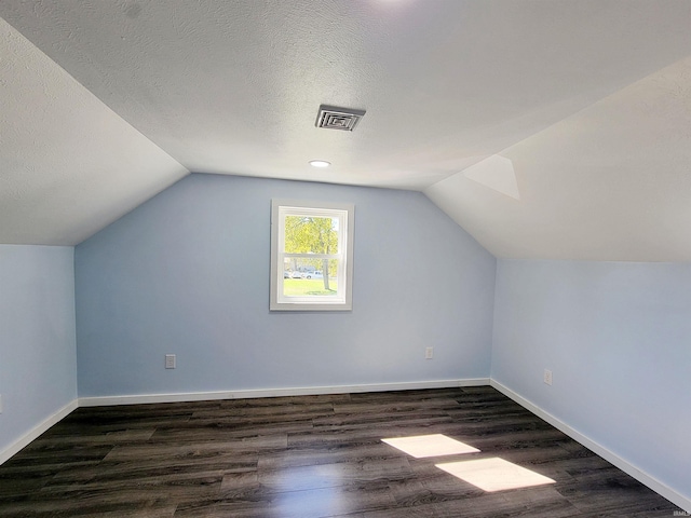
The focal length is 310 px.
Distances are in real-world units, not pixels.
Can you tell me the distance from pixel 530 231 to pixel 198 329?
3.01m

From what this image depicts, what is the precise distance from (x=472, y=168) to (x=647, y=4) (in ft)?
4.86

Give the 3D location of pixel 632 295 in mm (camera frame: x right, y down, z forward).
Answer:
(1948, 246, 2092)

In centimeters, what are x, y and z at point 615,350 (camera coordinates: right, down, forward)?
(191, 65, 218)

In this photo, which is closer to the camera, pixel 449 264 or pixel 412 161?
pixel 412 161

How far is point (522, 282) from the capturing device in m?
3.06

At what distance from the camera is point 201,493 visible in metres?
1.78

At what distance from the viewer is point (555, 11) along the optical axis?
2.87ft

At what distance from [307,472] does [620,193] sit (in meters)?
2.44

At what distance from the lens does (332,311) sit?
3.07 meters

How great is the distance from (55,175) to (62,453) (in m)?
1.86

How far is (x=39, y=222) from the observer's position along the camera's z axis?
6.40ft

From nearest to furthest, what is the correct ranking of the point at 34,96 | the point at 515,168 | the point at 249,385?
the point at 34,96, the point at 515,168, the point at 249,385

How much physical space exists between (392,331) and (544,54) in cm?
260

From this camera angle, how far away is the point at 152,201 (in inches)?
107

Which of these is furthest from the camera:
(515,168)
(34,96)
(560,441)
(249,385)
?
(249,385)

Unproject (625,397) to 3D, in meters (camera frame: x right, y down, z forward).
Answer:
(1.91, 0.95, 2.10)

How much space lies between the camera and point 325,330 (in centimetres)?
307

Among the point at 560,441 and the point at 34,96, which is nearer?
the point at 34,96

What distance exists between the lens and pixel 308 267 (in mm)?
3164

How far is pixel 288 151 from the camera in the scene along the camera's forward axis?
2119mm

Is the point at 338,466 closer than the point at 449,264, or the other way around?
the point at 338,466

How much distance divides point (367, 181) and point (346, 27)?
1926mm
